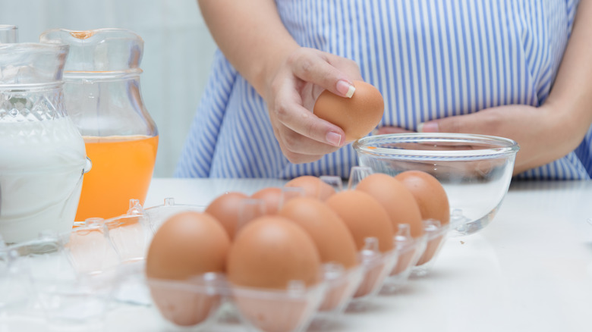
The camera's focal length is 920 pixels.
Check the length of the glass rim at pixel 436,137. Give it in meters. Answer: 0.132 m.
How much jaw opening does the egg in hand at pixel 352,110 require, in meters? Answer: 0.045 m.
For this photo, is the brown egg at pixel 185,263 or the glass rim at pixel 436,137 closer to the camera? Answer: The brown egg.
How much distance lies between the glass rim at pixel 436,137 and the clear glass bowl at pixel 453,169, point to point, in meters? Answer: 0.095 m.
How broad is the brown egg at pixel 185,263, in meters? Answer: 0.042 m.
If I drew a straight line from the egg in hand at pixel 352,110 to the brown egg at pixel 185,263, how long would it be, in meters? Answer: 0.260 m.
